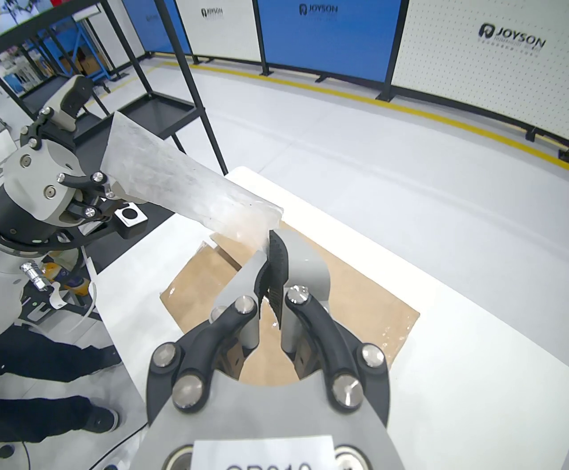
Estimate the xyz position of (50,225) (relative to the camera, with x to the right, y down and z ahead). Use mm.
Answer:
(-220, -9, 196)

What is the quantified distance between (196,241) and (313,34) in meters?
2.579

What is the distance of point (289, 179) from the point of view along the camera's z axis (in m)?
1.516

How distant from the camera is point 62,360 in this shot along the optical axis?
2.367 feet

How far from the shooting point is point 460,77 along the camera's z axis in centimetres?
150.6

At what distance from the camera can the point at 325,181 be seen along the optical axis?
1468mm

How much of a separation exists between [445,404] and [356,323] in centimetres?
26.6

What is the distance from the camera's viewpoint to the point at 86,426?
0.697m

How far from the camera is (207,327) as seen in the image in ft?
0.253

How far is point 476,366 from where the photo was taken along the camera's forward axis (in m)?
0.353

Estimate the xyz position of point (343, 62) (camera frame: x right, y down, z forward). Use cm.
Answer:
(67.1, -173.7, 203.4)

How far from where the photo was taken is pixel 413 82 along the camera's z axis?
5.763 feet

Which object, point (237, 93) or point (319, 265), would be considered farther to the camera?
point (237, 93)

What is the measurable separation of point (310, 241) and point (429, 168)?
5.026 feet

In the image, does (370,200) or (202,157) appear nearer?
(370,200)

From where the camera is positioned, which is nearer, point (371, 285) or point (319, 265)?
point (319, 265)

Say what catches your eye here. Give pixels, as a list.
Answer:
- translucent strip (178, 177)

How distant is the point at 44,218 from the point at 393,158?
178.7cm
